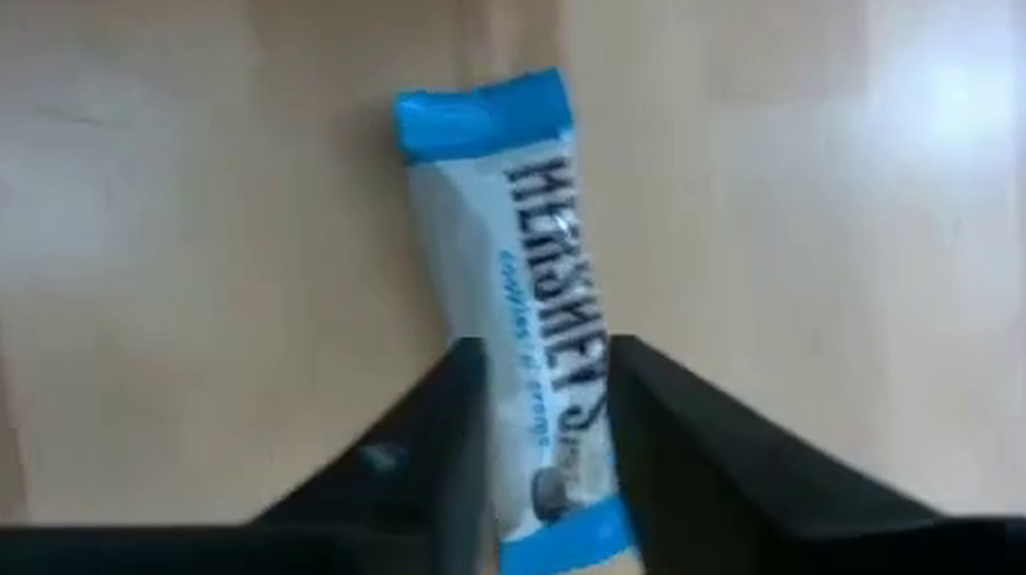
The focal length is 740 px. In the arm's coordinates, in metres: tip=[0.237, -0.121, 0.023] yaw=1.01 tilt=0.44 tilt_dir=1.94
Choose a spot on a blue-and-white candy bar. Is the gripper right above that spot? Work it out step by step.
Blue-and-white candy bar: pixel (522, 302)
Going straight down, the gripper lands at: (521, 356)
Error right in the image ≈ 0.001 m
Error up in the image ≈ 0.010 m
Image right, in the arm's axes = (cos(yaw), sin(yaw)) = (cos(1.01), sin(1.01)) = (0.532, 0.847)
Image up, in the arm's axes = (-sin(yaw), cos(yaw)) = (-0.847, 0.532)
Move = error right × image right + error up × image up = 0.001 × (0.532, 0.847) + 0.010 × (-0.847, 0.532) = (-0.008, 0.006) m
Goal = tip + move = (0.237, -0.121) + (-0.008, 0.006) = (0.229, -0.115) m
Distance to move = √((-0.008)² + 0.006²) = 0.010 m
Lined up (within 0.02 m)? 0.010 < 0.02, so yes
